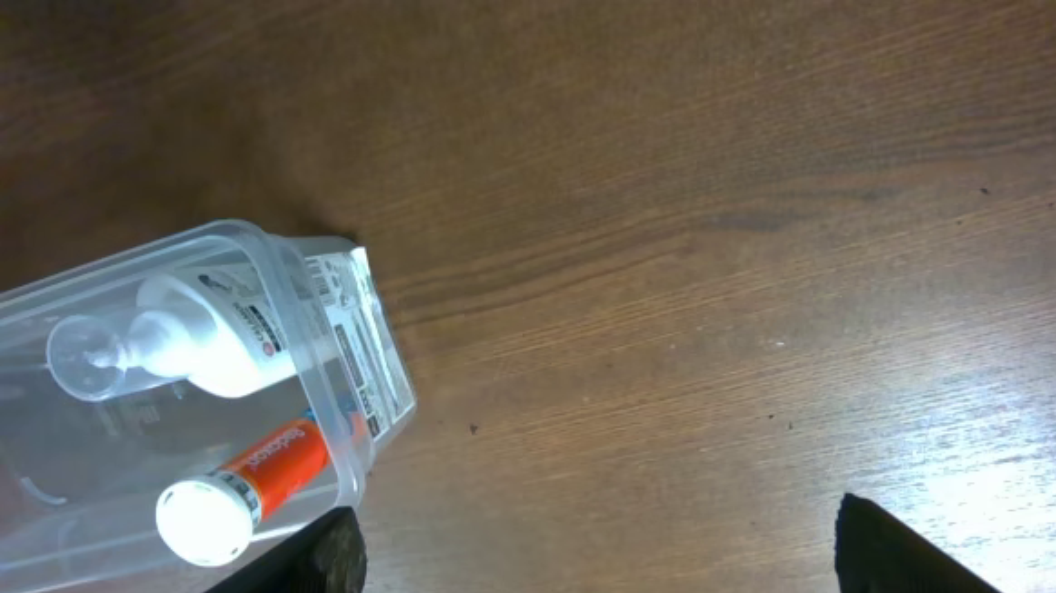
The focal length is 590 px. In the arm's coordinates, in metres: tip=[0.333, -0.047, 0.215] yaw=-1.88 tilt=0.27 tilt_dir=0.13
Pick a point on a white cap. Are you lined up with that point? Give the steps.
White cap: at (207, 519)
Where the gripper would land: (627, 312)
Gap right in the picture ≈ -0.138 m
Gap up in the picture ≈ -0.054 m
Picture right, in the arm's axes = (cos(yaw), sin(yaw)) = (cos(-1.88), sin(-1.88)) = (-0.304, -0.953)
Picture up, in the arm's axes = (-sin(yaw), cos(yaw)) = (0.953, -0.304)
Move = gap right × picture right + gap up × picture up = -0.138 × (-0.304, -0.953) + (-0.054) × (0.953, -0.304) = (-0.010, 0.148) m
Target = tip + move = (0.333, -0.047) + (-0.010, 0.148) = (0.323, 0.101) m
Distance to move = √((-0.010)² + 0.148²) = 0.148 m
Lined up (within 0.02 m)? 0.148 ≥ 0.02, so no
